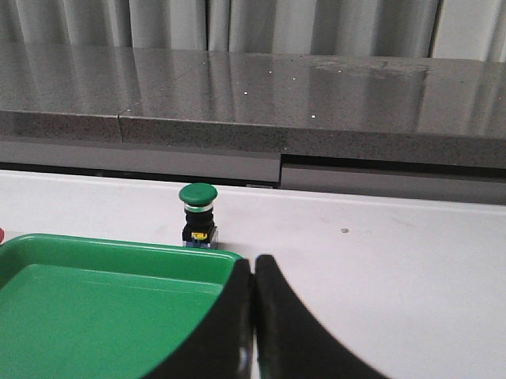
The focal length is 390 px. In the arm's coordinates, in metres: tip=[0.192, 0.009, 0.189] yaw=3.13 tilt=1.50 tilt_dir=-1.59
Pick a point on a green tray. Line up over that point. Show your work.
Green tray: at (103, 308)
Going straight down, the gripper lands: below the picture
Gap right in the picture ≈ -0.132 m
Gap up in the picture ≈ 0.178 m
Picture right, in the arm's axes = (cos(yaw), sin(yaw)) = (cos(3.13), sin(3.13)) = (-1.000, 0.012)
Picture up, in the arm's axes = (-sin(yaw), cos(yaw)) = (-0.012, -1.000)
Move = gap right · picture right + gap up · picture up = -0.132 · (-1.000, 0.012) + 0.178 · (-0.012, -1.000) = (0.130, -0.180) m
Target = tip + move = (0.192, 0.009) + (0.130, -0.180) = (0.322, -0.171) m
Distance to move = √(0.130² + (-0.180)²) = 0.222 m
Lined up before moving (within 0.02 m)? 0.222 ≥ 0.02, so no
